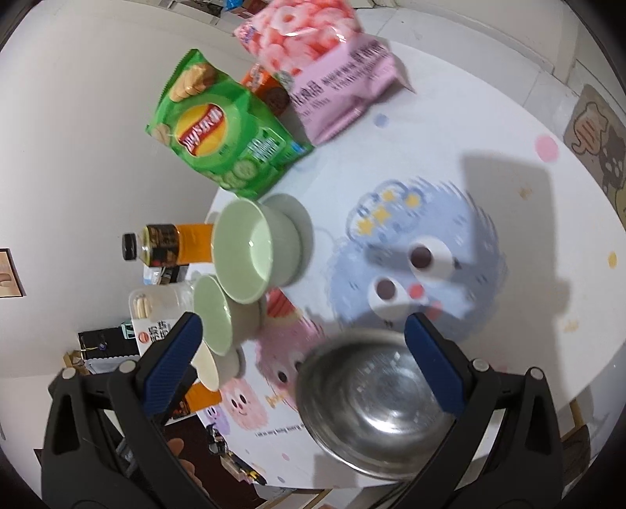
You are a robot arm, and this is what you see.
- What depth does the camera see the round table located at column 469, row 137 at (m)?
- 0.15 metres
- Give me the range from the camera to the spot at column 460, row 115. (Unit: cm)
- 16 centimetres
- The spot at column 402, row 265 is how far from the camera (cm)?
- 20 centimetres
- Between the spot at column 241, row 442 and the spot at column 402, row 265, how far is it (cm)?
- 57 centimetres
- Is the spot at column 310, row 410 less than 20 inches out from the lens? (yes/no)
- yes
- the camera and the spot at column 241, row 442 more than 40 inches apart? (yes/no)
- no
